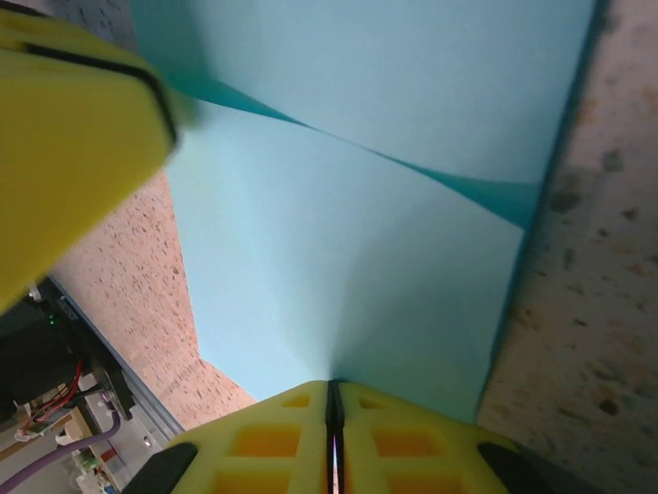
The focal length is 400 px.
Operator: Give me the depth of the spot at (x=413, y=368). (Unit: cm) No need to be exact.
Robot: ~7 centimetres
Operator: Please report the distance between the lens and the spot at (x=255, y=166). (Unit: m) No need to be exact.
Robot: ~0.08 metres
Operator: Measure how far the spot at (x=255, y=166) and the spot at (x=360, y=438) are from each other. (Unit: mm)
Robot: ~53 millimetres
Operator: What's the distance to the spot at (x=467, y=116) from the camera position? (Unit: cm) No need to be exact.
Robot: ~5 centimetres
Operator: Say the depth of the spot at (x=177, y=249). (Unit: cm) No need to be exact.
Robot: ~13 centimetres
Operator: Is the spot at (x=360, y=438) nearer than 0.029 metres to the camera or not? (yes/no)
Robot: No
